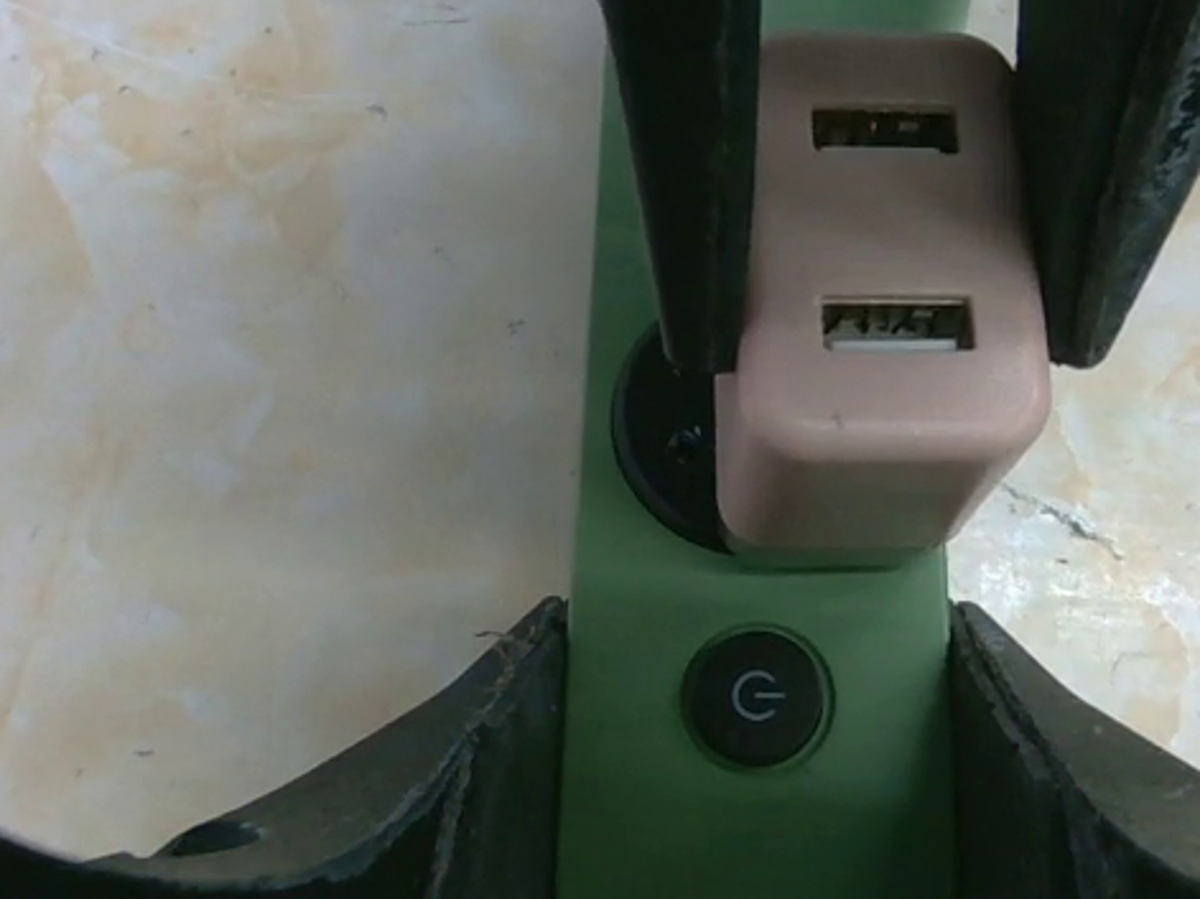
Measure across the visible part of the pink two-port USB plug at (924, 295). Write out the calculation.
True size ≈ 2.3 cm
Edges: (747, 295), (1038, 295)
Size in the image = 1038 - 747 = 291 px
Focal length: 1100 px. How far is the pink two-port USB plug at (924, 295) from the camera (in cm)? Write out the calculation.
Distance = focal length · true size / size in the image = 1100 · 2.3 / 291 = 8.7 cm
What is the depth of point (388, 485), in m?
0.17
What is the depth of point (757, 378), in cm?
8.7
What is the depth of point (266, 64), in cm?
19.4
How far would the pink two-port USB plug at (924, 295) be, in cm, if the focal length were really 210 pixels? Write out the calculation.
Distance = focal length · true size / size in the image = 210 · 2.3 / 291 = 1.7 cm
